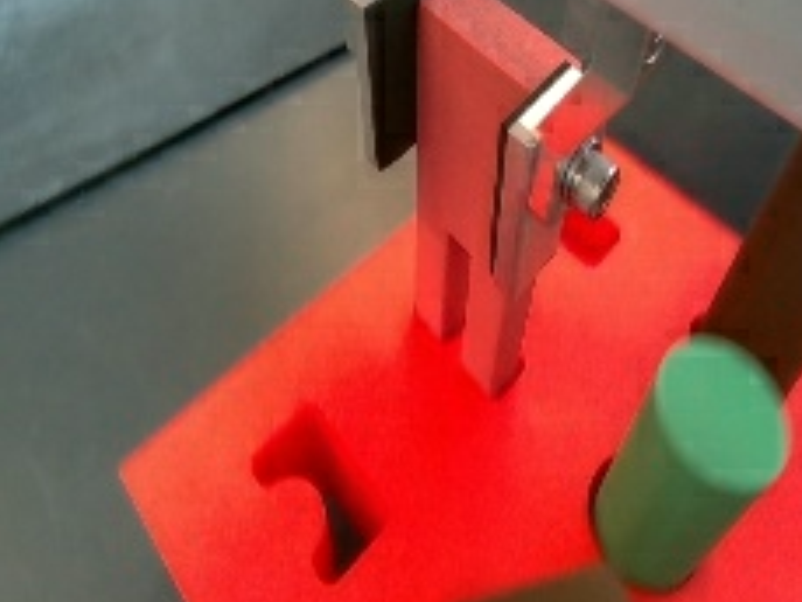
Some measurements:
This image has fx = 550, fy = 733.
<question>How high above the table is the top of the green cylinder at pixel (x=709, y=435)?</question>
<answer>About 101 millimetres.</answer>
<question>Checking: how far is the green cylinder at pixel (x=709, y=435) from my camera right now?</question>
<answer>About 130 millimetres.</answer>
